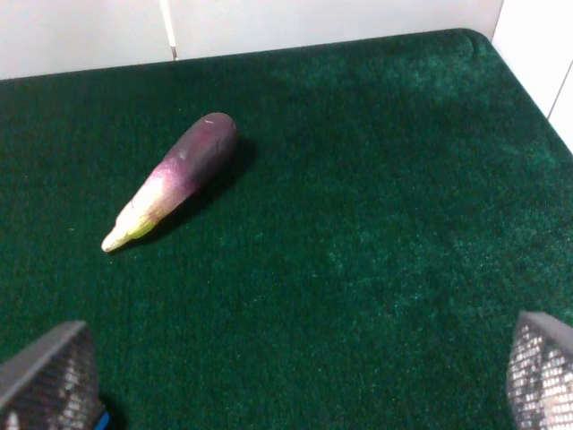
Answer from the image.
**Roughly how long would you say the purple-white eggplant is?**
16.5cm

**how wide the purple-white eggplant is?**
3.8cm

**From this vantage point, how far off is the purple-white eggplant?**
48.0cm

